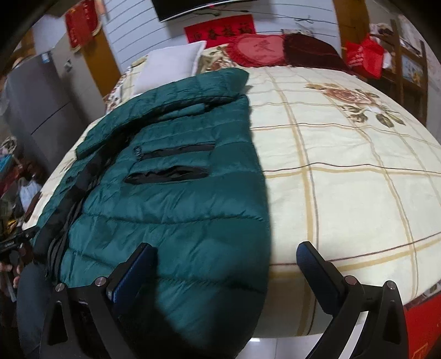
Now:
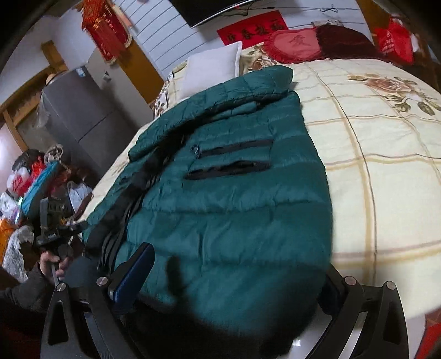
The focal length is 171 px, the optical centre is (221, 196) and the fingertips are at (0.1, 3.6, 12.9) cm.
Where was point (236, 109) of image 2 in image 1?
[183, 110]
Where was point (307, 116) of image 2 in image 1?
[255, 121]
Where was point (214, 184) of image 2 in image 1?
[151, 190]
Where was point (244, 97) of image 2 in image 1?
[192, 98]
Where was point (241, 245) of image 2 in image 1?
[175, 260]
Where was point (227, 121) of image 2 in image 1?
[173, 122]
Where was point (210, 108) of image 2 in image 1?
[157, 107]
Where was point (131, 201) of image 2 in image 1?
[73, 205]
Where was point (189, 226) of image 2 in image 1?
[126, 235]
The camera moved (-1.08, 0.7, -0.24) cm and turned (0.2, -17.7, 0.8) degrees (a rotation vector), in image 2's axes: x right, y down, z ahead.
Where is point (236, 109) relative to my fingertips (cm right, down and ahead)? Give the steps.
In image 1: (183, 110)
Lens distortion: too large to triangulate
Estimated depth ~ 27.7 cm
Right of the camera ~ 2.6 cm
Down from the camera ~ -15.5 cm
Offset = (right, down, depth) - fingertips = (2.6, -15.5, 27.7) - (0.1, 3.6, 12.9) = (2.5, -19.1, 14.8) cm
Would closing now pinch that exact spot? no
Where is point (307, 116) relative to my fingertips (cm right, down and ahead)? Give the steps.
In image 1: (255, 121)
Lens distortion: too large to triangulate
Estimated depth ~ 21.2 cm
Right of the camera ~ 12.9 cm
Down from the camera ~ -11.8 cm
Offset = (right, down, depth) - fingertips = (12.9, -11.8, 21.2) - (0.1, 3.6, 12.9) = (12.8, -15.4, 8.3) cm
Would closing now pinch that exact spot? no
